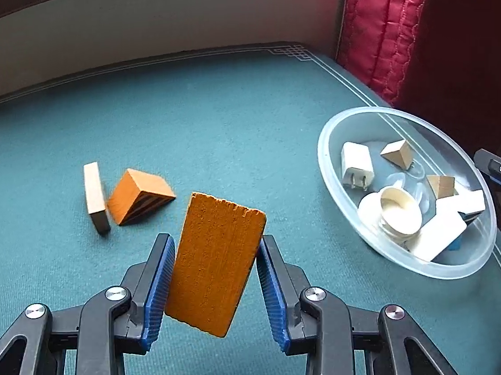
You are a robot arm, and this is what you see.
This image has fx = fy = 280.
Input: Does the width of the orange wooden block located at 221,235 exceed 0.012 m? Return JSON.
Output: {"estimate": true}
Input: What's the spatial distance between the plain wooden block located at 92,183 and the orange wooden block located at 221,235? I need it in m. Roughly is fine. Return JSON.
Output: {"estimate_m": 0.16}
Input: Where along the depth axis is the orange wooden block located at 221,235, counting from the camera? I need it in m. Roughly is fine. Return JSON.
Output: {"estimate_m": 0.10}
